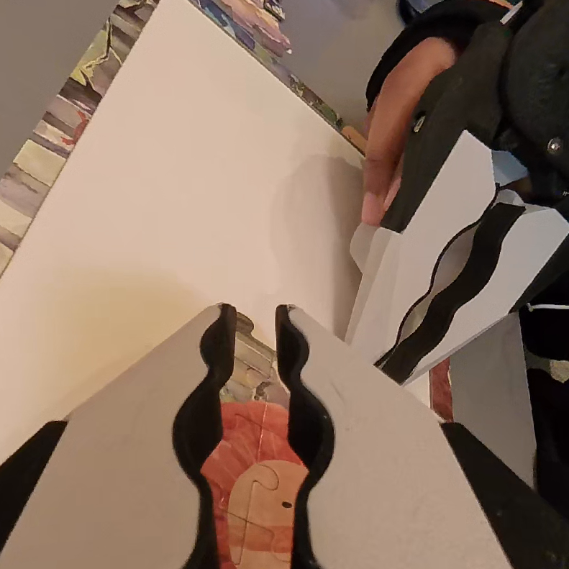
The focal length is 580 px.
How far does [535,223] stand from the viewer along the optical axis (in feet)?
0.75

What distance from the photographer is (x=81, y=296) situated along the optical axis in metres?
0.17

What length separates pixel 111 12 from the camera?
257 mm

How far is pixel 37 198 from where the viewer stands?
0.18m

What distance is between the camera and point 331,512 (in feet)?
0.25

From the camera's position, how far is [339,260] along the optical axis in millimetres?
281

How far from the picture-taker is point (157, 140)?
0.772 ft
